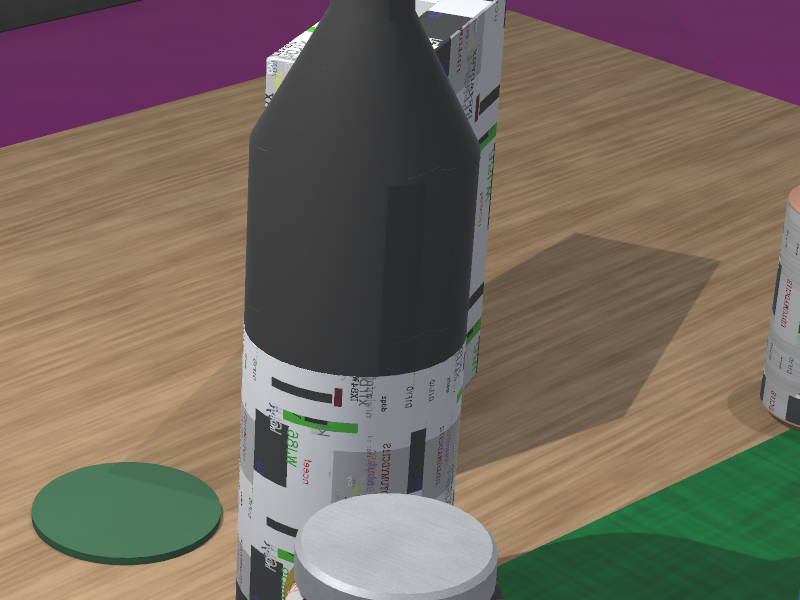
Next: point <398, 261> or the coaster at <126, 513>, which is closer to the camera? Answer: Going with point <398, 261>.
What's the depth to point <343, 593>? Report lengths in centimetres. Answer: Depth: 70.6 cm.
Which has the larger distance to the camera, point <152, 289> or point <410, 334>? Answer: That's point <152, 289>.
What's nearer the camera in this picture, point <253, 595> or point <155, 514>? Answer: Point <253, 595> is in front.
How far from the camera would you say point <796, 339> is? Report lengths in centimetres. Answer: It's 112.0 cm away.
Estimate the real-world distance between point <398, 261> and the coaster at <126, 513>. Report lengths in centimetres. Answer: Estimated: 27.2 cm.
